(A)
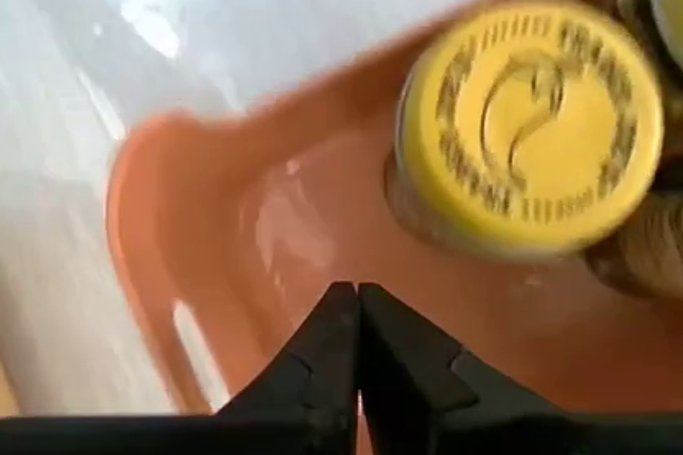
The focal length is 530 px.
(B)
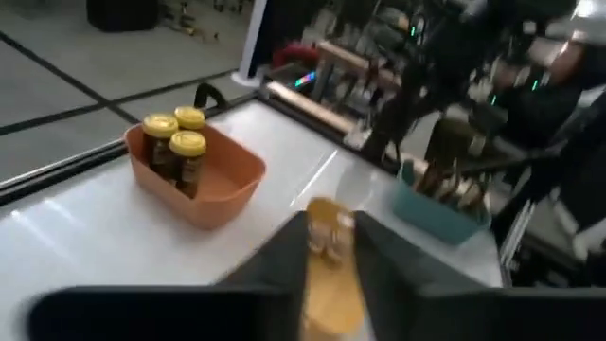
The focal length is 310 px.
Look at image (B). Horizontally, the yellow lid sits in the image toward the left.
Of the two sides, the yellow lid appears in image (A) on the right.
